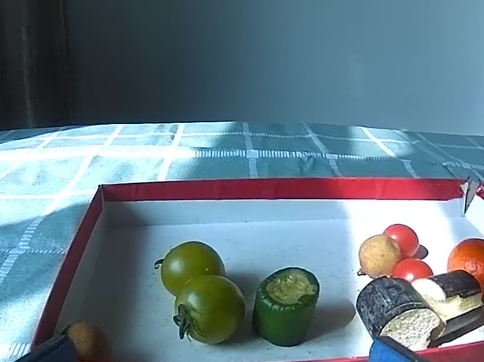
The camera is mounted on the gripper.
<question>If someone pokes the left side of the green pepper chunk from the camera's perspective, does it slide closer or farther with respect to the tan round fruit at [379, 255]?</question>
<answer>closer</answer>
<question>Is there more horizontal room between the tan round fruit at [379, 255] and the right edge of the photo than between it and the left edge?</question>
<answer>no</answer>
